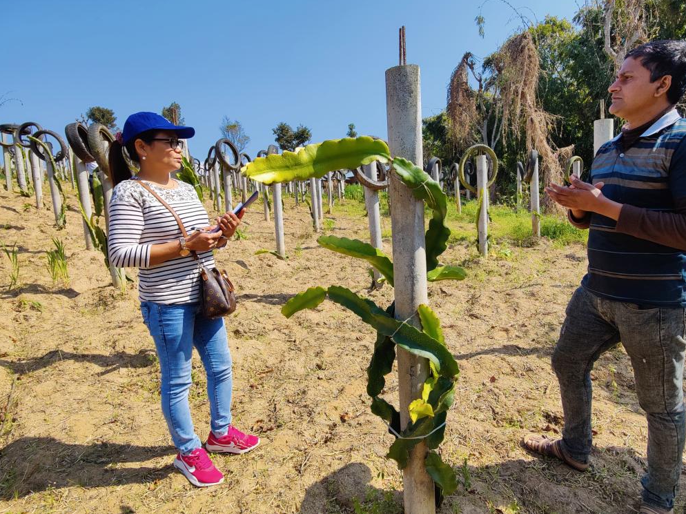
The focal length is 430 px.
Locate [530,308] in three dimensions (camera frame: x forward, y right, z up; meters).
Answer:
(4.05, 1.82, -0.49)

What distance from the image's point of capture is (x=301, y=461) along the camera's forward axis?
2143 mm

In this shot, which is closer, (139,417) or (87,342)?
(139,417)

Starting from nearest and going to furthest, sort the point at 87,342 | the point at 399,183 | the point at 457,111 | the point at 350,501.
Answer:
the point at 399,183 → the point at 350,501 → the point at 87,342 → the point at 457,111

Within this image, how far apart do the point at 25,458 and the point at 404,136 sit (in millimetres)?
2474

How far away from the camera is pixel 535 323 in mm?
3669

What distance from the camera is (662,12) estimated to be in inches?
477

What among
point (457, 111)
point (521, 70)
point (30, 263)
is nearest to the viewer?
point (30, 263)

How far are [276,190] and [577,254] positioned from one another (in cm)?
433

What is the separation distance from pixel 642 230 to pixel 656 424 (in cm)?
75

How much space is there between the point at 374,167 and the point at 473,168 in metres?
4.68

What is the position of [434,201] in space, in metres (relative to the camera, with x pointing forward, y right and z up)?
(1.36, 0.30, 0.18)

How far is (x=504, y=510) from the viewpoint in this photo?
1.73 meters

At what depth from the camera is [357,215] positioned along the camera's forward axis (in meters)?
11.2

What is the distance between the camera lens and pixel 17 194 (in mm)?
8136

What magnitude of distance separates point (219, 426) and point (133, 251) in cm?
103

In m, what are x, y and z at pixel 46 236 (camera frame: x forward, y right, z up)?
(5.69, -3.73, 0.26)

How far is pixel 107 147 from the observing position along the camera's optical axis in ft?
12.3

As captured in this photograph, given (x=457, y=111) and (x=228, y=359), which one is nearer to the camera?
(x=228, y=359)

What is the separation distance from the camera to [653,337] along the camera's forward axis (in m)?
1.42

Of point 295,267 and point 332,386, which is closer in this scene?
point 332,386

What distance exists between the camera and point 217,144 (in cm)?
556

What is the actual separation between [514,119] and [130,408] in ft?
30.2
